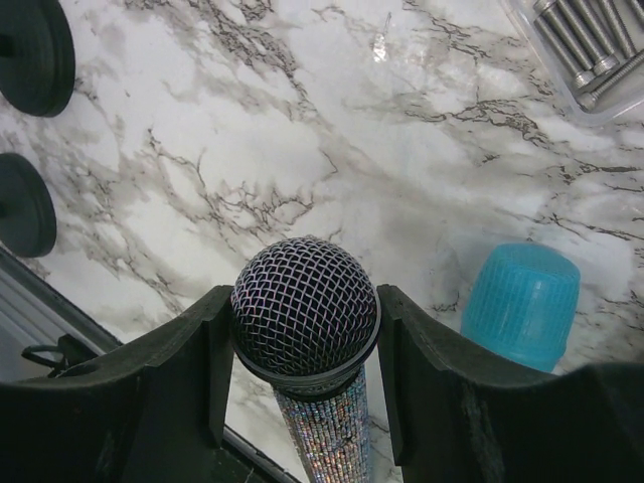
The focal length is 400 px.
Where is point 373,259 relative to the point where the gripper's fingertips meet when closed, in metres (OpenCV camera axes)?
(0.035, -0.011, 0.086)

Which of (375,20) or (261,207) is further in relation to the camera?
(261,207)

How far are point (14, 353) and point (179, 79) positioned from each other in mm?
489

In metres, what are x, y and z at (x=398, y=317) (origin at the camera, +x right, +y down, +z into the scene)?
(0.020, 0.020, 0.108)

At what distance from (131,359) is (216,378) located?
36mm

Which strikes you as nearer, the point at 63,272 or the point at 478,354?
the point at 478,354

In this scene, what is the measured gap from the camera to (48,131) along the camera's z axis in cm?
35.7

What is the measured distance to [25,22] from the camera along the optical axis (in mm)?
304

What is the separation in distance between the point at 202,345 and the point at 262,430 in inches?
10.21

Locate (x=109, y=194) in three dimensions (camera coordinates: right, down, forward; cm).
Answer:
(-18.6, -4.2, 33.9)

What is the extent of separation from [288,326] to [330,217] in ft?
0.43

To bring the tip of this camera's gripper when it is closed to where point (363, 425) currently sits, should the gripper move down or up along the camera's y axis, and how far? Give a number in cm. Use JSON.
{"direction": "down", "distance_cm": 6.4}

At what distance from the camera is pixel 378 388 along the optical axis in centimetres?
25.8

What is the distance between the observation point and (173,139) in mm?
285

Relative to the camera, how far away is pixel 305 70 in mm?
223

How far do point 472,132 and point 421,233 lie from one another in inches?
2.29

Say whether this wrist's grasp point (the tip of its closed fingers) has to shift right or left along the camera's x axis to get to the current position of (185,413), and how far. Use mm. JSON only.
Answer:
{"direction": "left", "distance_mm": 25}

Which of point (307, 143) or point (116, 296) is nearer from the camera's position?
point (307, 143)

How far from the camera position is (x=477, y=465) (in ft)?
0.20

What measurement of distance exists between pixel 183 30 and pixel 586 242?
0.27m

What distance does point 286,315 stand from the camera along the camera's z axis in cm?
11.9

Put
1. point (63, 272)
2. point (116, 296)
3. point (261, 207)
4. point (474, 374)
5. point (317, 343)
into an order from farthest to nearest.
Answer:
point (63, 272) → point (116, 296) → point (261, 207) → point (317, 343) → point (474, 374)

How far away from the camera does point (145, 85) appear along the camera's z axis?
0.28 metres

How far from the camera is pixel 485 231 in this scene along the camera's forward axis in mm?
200

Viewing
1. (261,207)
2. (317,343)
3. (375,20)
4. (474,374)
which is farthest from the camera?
(261,207)

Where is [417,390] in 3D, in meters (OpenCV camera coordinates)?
(0.020, 0.032, 0.087)

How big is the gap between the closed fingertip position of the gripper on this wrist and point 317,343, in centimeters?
3.2
